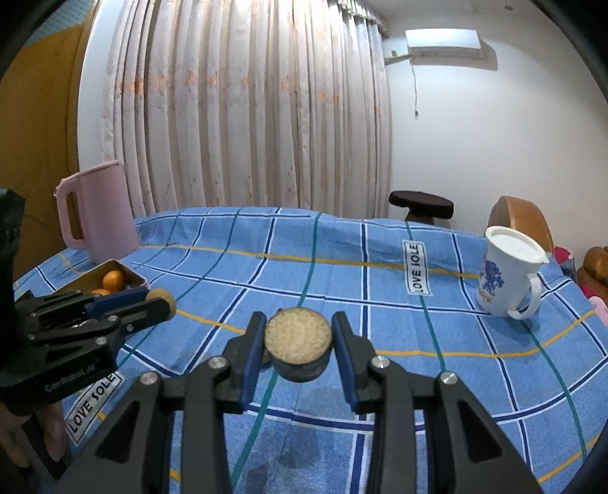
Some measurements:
Determine whether the pink jug near (101, 213) or pixel (249, 79) is closer to the camera.
pink jug near (101, 213)
Depth of pixel (252, 272) from the viewer? Give it in meters. Leave out the unit.
0.34
In terms of distance to the camera, which is greater: pixel (488, 257) or pixel (275, 146)?
pixel (275, 146)
How far away does pixel (333, 208) sit from the point where this was shot? Give it in meters. Leave out the unit.
1.85
Estimate how far pixel (273, 204) lies from pixel (275, 146) in the physical scene. Give it in meters. Leave out the unit.
0.38
Checking: how far is the pink jug near (101, 213) from pixel (249, 79)? Give it in meters. Leave out the unit.
1.16
